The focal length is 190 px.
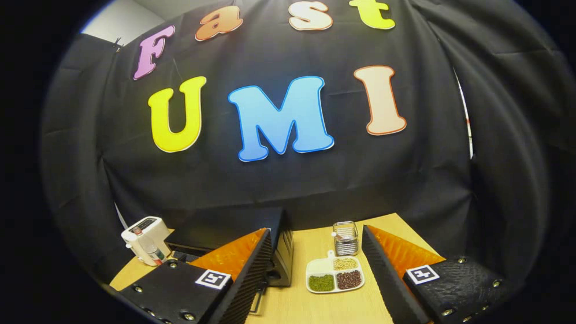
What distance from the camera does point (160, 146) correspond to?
645 mm

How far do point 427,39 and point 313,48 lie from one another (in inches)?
21.51

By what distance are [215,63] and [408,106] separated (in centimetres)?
77.9

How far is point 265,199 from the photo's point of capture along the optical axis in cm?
67.3

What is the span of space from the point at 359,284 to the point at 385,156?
1.642ft

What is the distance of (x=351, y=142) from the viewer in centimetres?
61.4

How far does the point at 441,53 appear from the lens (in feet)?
1.487

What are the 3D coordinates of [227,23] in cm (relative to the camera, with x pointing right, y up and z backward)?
(-29.3, 67.0, -55.4)

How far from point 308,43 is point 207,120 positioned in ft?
1.654

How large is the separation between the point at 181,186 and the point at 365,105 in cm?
80.9

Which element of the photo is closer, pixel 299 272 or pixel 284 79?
pixel 299 272

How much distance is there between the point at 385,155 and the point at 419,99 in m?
0.301

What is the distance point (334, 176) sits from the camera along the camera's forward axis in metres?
0.640

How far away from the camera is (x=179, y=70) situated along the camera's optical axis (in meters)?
0.596

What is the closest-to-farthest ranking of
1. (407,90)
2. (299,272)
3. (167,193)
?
(299,272) → (407,90) → (167,193)

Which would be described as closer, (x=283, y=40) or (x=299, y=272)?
(x=299, y=272)

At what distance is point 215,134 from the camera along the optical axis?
0.638 meters

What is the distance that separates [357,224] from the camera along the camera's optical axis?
0.656 metres

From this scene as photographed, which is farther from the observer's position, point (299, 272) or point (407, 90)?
point (407, 90)

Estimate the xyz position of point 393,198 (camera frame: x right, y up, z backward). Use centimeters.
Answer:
(42.0, -17.6, -64.3)

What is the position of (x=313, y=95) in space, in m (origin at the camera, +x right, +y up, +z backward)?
(0.085, 0.260, -0.591)

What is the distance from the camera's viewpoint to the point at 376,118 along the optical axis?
0.588 metres

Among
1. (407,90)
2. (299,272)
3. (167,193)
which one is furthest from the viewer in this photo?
(167,193)
